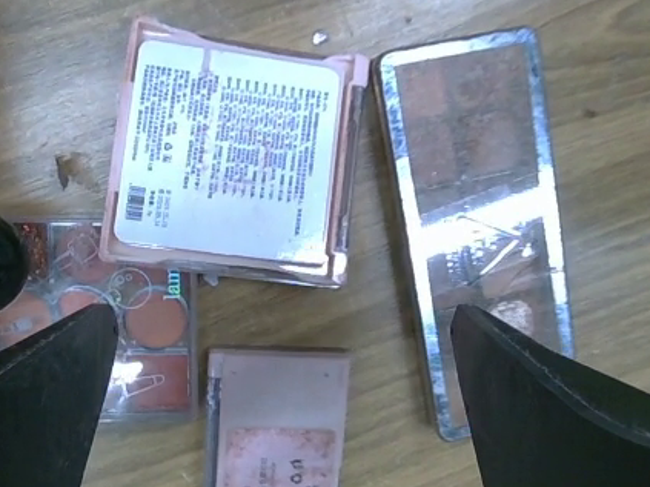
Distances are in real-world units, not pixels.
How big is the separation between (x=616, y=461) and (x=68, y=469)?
4.01 inches

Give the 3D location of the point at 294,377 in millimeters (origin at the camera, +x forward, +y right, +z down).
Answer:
(193, -10, 43)

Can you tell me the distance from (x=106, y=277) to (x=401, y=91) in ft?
0.350

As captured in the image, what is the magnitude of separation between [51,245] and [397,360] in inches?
4.66

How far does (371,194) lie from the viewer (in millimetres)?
198

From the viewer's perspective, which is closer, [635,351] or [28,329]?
[28,329]

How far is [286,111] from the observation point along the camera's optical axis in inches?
7.10

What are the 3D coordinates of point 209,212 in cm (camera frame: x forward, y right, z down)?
(17.4, -3.4, -0.9)

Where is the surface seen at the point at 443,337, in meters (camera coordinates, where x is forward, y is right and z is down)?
(0.199, 0.039, 0.031)

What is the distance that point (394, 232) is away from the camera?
201 millimetres

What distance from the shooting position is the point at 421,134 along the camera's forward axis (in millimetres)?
188

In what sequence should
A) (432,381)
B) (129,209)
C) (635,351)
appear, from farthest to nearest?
(635,351) > (432,381) > (129,209)

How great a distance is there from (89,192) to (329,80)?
3.21 inches

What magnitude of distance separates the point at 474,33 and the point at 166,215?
113 mm

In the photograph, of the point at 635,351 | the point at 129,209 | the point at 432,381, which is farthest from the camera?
the point at 635,351

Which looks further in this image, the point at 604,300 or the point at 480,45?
the point at 604,300

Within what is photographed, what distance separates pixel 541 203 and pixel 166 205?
119mm

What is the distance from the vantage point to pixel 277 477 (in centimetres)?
19.7

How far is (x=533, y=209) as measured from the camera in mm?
197

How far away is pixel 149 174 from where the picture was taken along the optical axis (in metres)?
0.172

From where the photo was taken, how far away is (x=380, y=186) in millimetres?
198

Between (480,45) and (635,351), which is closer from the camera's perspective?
(480,45)

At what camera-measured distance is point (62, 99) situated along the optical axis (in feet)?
0.588
